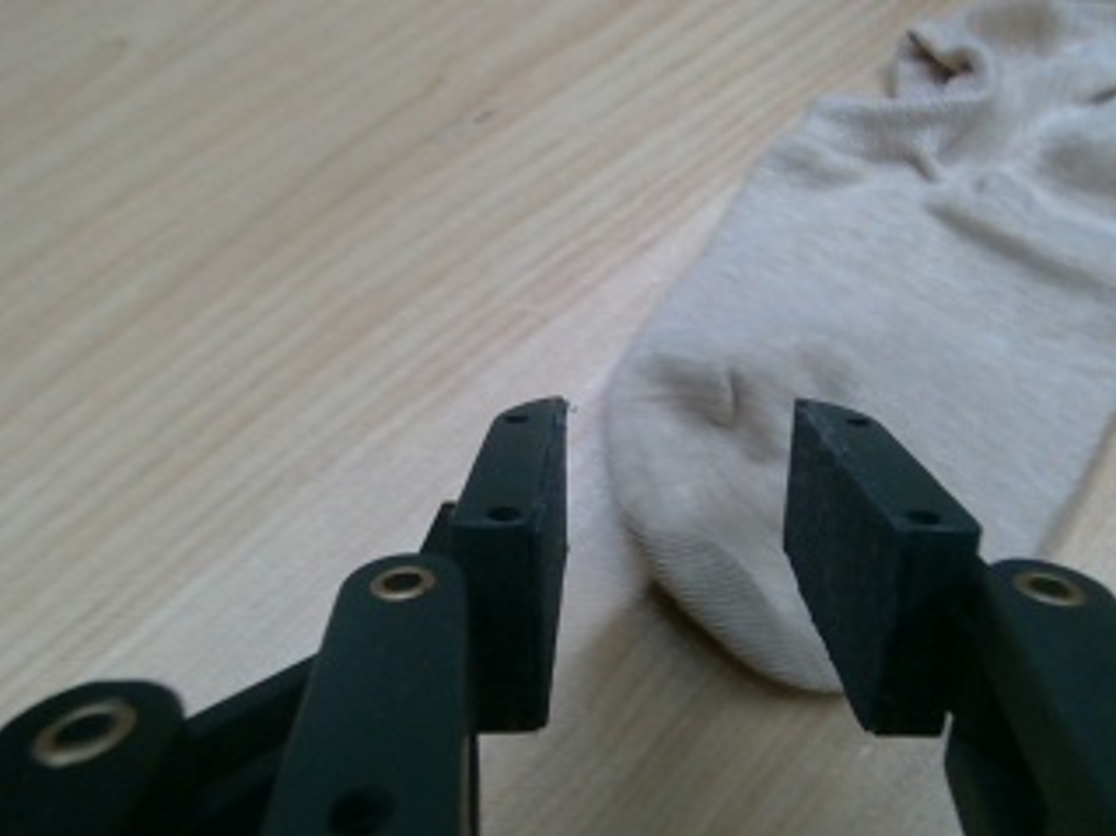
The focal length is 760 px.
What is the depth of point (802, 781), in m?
0.113
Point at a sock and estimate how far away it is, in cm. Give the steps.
Location: (935, 281)
Endpoints: (745, 183), (1103, 434)
Size in pixels = sqrt((1103 - 745)^2 + (434 - 183)^2) = 437 px
True size ≈ 8.8 cm
Distance = focal length * true size / size in pixels = 760 * 8.8 / 437 = 15.3 cm
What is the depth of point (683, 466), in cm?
13.8
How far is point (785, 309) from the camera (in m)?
0.151
